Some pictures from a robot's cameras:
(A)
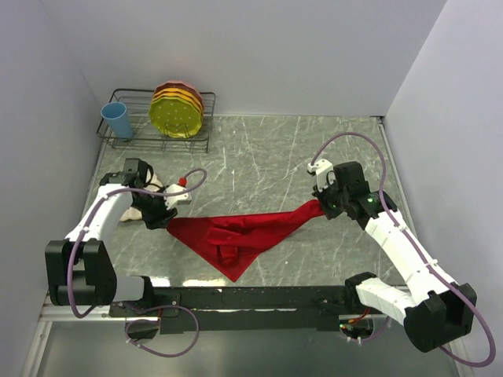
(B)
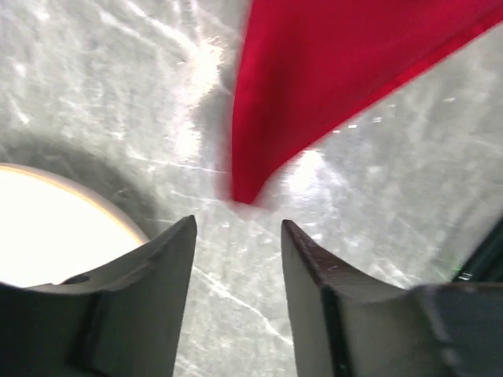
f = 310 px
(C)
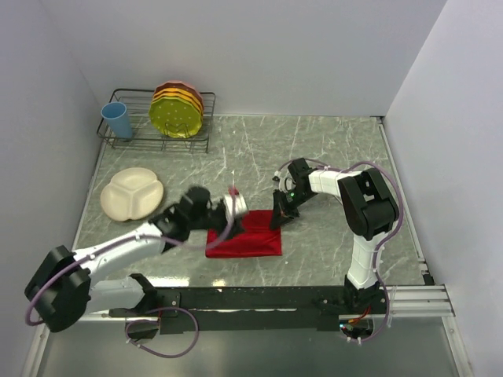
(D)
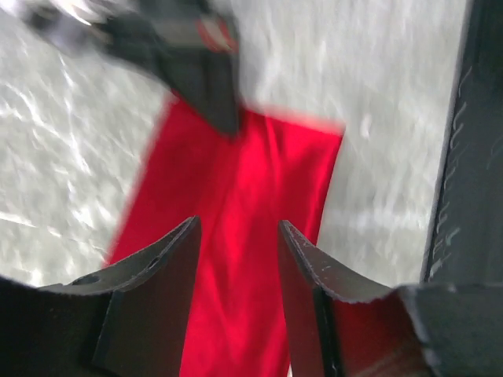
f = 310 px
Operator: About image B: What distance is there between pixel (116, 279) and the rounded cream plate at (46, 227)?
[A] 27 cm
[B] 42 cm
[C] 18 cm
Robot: [C] 18 cm
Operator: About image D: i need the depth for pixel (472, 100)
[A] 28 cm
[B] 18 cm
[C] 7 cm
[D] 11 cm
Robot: [A] 28 cm
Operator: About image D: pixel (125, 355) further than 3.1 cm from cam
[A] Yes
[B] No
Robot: [A] Yes
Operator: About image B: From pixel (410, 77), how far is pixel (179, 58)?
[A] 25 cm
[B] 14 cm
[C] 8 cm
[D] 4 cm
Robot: [B] 14 cm
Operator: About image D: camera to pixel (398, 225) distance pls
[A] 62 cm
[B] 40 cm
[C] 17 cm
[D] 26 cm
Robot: [D] 26 cm
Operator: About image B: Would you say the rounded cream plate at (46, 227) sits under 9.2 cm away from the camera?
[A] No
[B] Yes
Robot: [A] No
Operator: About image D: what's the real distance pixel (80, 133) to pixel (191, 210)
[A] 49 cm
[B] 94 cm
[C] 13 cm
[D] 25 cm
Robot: [C] 13 cm
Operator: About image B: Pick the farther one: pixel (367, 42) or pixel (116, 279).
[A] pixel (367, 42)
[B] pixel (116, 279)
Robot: [A] pixel (367, 42)
